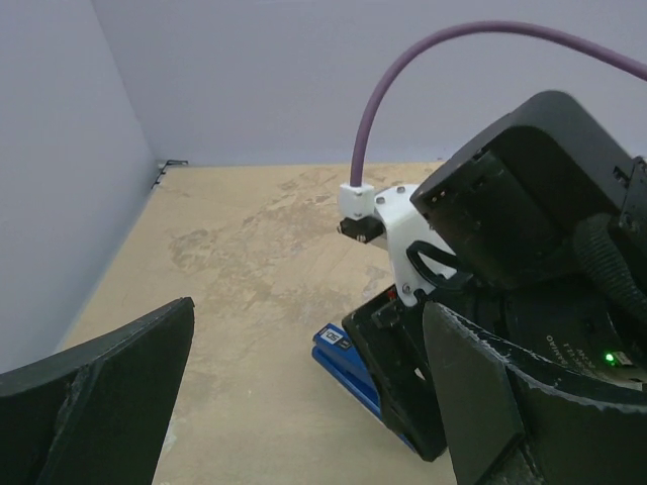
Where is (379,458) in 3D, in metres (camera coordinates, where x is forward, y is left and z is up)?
(0.335, -0.042, -0.182)

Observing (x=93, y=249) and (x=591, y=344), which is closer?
(x=591, y=344)

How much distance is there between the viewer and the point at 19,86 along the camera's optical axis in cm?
42.8

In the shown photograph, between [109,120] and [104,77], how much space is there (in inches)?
2.44

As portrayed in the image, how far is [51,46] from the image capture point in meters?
0.475

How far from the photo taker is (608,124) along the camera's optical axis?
2.064ft

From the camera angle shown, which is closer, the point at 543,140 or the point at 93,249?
the point at 543,140

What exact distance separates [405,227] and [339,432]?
0.218 metres

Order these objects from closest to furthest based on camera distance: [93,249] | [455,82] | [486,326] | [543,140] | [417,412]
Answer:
1. [543,140]
2. [486,326]
3. [417,412]
4. [93,249]
5. [455,82]

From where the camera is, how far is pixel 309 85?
0.614 metres

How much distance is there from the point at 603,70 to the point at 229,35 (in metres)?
0.550

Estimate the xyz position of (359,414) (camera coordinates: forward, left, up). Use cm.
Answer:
(36.2, -2.7, -15.6)

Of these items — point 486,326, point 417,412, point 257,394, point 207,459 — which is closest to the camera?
point 486,326

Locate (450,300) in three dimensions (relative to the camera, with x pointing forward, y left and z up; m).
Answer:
(0.219, -0.067, -0.031)

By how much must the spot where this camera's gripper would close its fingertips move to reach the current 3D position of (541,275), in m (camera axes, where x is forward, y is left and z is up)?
(0.004, -0.091, 0.013)

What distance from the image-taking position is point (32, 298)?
0.436m

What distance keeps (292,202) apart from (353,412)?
0.329 meters

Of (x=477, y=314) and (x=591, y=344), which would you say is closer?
(x=591, y=344)

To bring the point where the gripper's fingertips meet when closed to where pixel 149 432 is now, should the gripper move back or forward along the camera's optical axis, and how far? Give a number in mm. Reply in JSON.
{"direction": "back", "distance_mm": 39}

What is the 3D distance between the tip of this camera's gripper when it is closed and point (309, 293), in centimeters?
32.1

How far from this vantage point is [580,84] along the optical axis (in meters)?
0.588

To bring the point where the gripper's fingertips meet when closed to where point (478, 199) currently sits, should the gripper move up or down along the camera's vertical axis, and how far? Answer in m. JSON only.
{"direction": "up", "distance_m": 0.042}

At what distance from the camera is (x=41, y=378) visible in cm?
7.5

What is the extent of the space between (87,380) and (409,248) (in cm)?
18.1

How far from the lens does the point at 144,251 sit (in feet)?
1.761

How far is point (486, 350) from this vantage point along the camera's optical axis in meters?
0.095

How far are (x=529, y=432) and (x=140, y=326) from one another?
9.8 centimetres
